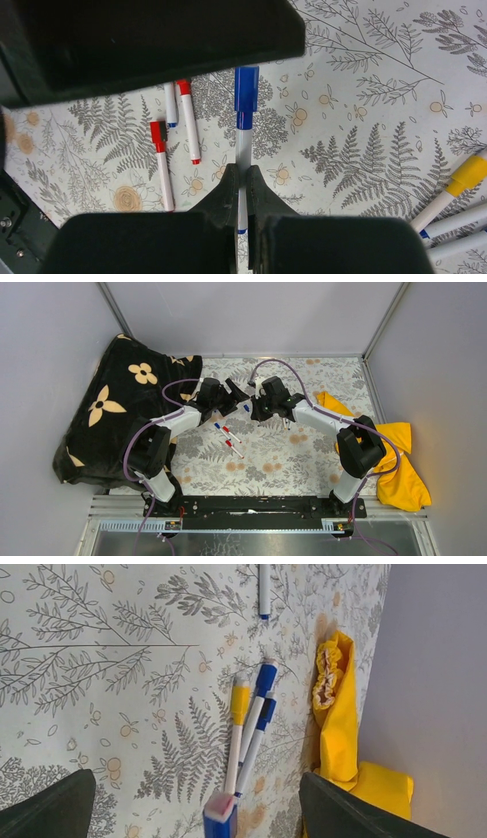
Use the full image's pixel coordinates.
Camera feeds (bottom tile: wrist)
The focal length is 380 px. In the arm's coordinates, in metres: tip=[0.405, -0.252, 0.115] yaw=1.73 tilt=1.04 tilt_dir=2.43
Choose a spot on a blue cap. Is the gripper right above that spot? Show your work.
Blue cap: at (219, 831)
Going straight down, the gripper lands at: (51, 732)
Error right in the picture: about 0.011 m
Error up in the picture: about -0.028 m
Picture right, in the arm's axes = (cos(yaw), sin(yaw)) = (cos(1.73), sin(1.73)) = (-0.159, 0.987)
Picture up, in the arm's axes = (-sin(yaw), cos(yaw)) = (-0.987, -0.159)
Move = error right * picture right + error up * picture up = 0.011 * (-0.159, 0.987) + (-0.028) * (-0.987, -0.159) = (0.026, 0.015) m
Goal = tip + move = (0.405, -0.252) + (0.026, 0.015) = (0.431, -0.237) m
Distance to move = sqrt(0.026^2 + 0.015^2) = 0.030 m
Lined up (within 0.02 m)? 0.030 >= 0.02, so no
